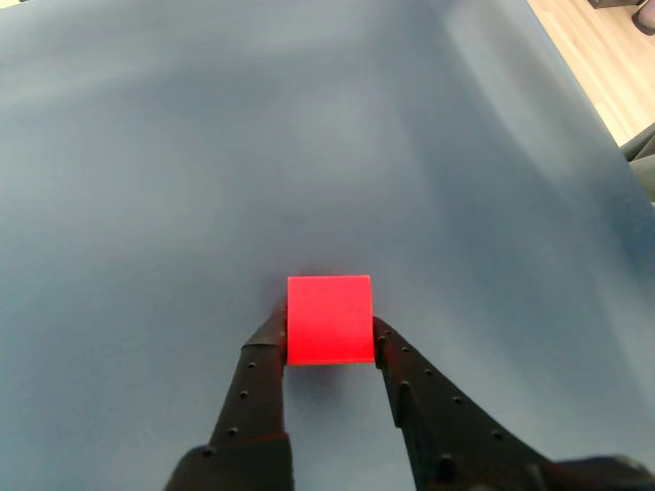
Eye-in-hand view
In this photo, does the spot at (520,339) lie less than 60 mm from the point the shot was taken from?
Nope

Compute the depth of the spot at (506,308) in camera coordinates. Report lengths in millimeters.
159 mm

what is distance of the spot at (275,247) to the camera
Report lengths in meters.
0.148 m

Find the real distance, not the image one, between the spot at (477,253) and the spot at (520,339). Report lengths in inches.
2.3 in

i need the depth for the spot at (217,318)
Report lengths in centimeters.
13.7 cm

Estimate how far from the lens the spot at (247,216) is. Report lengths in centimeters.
14.9 cm

